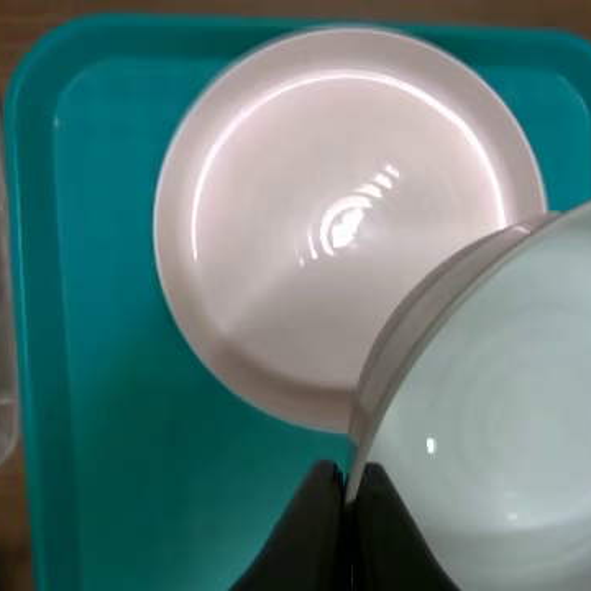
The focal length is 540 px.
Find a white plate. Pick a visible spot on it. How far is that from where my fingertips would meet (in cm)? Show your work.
Where the fingertips would meet: at (342, 485), depth ≈ 9.5 cm
White plate: at (352, 163), depth ≈ 26.4 cm
Forward = object depth − fingertip depth = 26.4 − 9.5 = 16.9 cm
Right of the fingertips ≈ 0.3 cm
Down from the fingertips ≈ -10.0 cm
Distance = √(forward² + right² + down²) = √(16.9² + 0.3² + (-10.0)²) = 19.6 cm
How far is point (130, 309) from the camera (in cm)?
25.4
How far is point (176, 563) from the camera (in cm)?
26.4
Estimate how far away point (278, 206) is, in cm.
25.9
